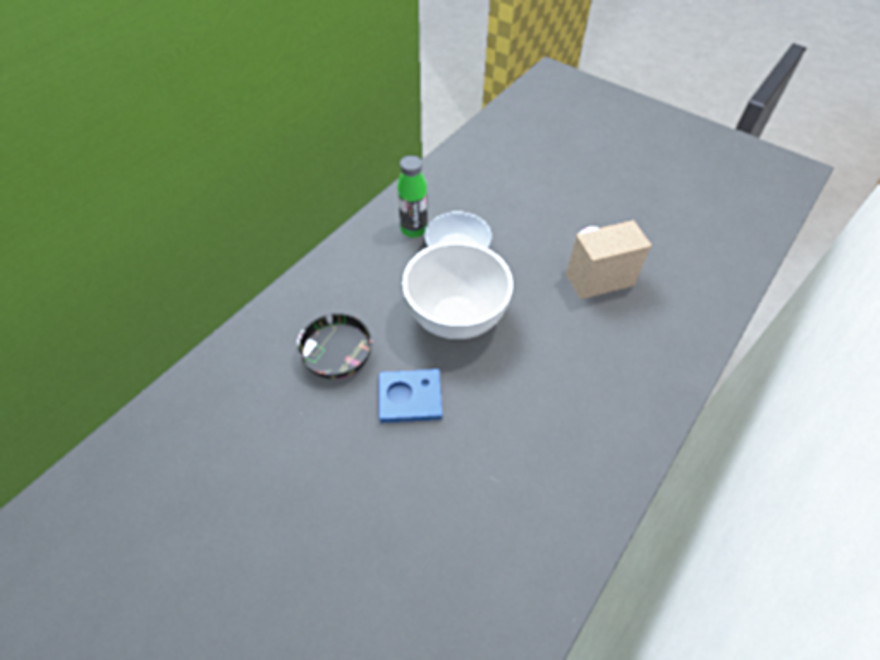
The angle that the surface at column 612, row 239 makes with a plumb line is 90°.
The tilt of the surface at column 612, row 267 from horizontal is 90°.
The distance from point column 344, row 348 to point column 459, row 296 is 0.185m.
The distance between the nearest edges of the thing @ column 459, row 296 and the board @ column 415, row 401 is 0.044m.
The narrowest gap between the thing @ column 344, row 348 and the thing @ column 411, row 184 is 0.189m.
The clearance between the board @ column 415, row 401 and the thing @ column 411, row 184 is 0.255m.
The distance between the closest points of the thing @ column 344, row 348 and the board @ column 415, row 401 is 0.024m.
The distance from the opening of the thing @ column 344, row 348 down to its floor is 0.020m.
